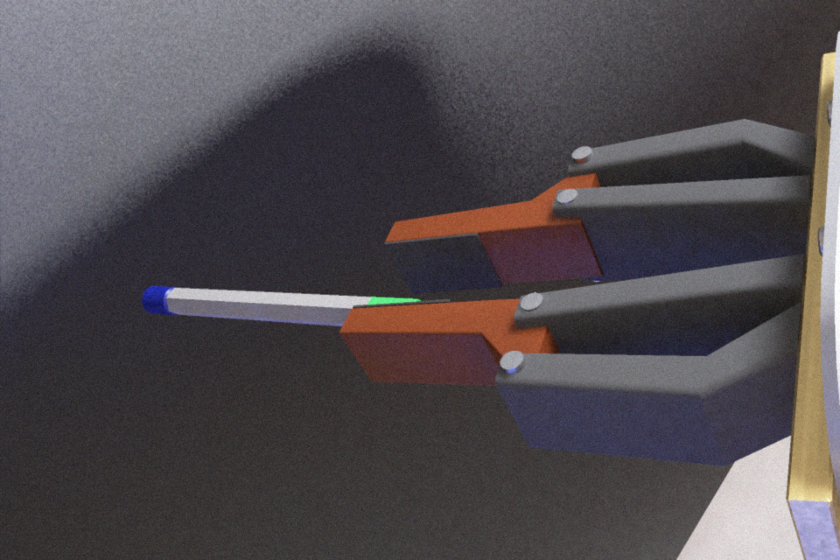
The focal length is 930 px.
Camera distance of the pencil at pixel 256,304?
Options: 12.3 cm | 23.6 cm
23.6 cm
Please tell me whether the spot at 197,292 or the spot at 626,236 is farther from the camera.
Options: the spot at 197,292 | the spot at 626,236
the spot at 197,292
Depth of the spot at 587,465 from the viewer?
Options: 77.3 cm | 110.3 cm | 54.1 cm | 157.5 cm
77.3 cm
Judging from the image, how far is the spot at 626,236 from the spot at 791,149?
Options: 13.5 cm | 7.0 cm | 3.7 cm | 25.9 cm
3.7 cm
What's the distance between the pencil at pixel 256,304 and the spot at 444,457?
Options: 17.3 cm | 12.2 cm | 34.5 cm | 24.4 cm
34.5 cm
Tell me the distance from the viewpoint to the spot at 791,149.
Options: 40.1 cm | 18.4 cm
18.4 cm
